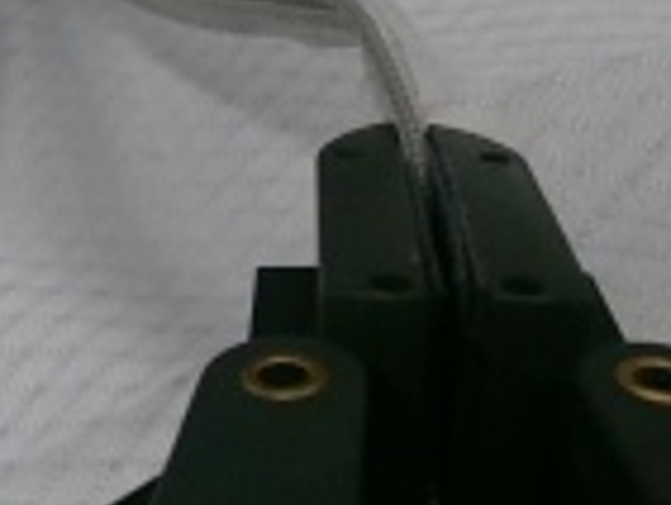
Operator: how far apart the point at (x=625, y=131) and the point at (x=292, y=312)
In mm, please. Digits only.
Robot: 97
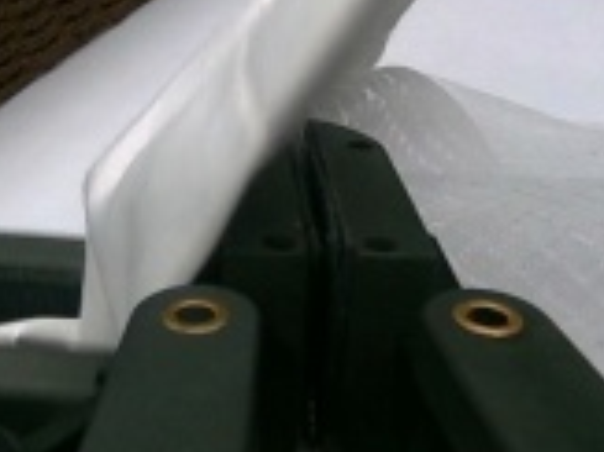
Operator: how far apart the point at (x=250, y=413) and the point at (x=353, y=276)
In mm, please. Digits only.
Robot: 23
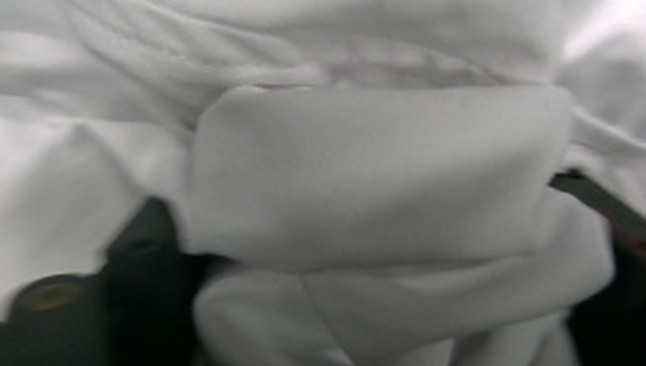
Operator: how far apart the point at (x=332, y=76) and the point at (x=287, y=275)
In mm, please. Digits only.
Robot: 34
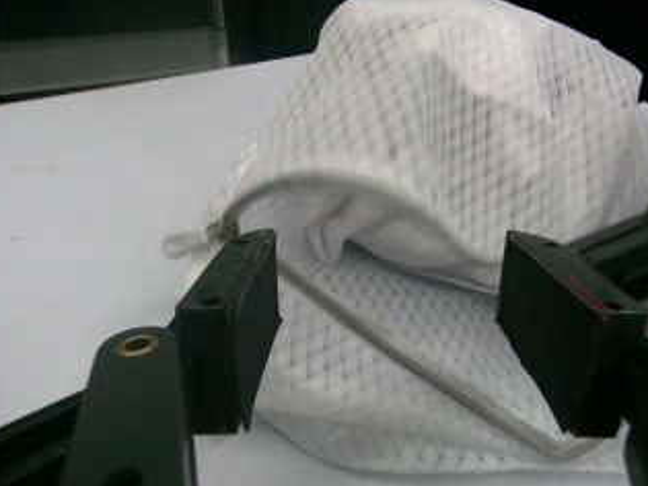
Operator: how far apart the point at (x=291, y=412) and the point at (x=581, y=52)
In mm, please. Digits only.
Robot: 195
